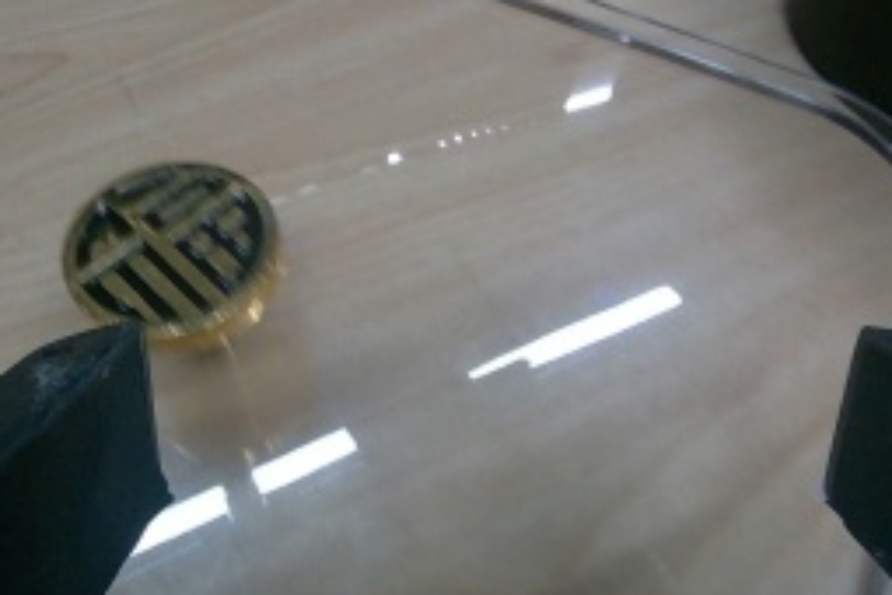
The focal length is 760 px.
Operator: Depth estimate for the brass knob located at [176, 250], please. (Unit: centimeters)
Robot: 11.6 cm
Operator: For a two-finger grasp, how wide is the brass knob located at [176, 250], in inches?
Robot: 1.3 in
